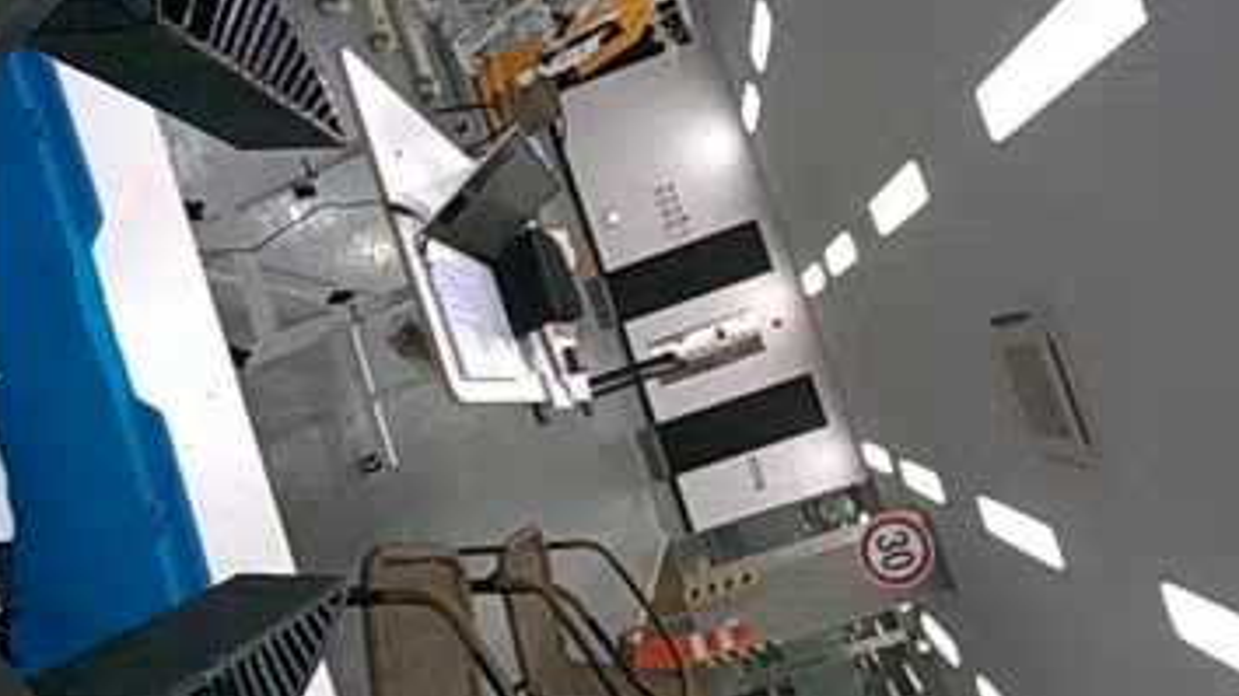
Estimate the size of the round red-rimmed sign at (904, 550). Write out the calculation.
Real size ≈ 46.3 cm
Endpoints: (859, 550), (932, 550)
Apparent size = 932 - 859 = 73 px
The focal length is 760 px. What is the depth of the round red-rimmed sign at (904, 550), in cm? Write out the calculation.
Depth = focal length * real size / apparent size = 760 * 46.3 / 73 = 482.0 cm
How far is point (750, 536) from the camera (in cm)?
1047.4
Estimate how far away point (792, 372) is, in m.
9.918
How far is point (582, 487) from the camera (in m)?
5.633
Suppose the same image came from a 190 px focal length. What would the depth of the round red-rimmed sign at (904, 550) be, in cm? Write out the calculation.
Depth = focal length * real size / apparent size = 190 * 46.3 / 73 = 120.5 cm
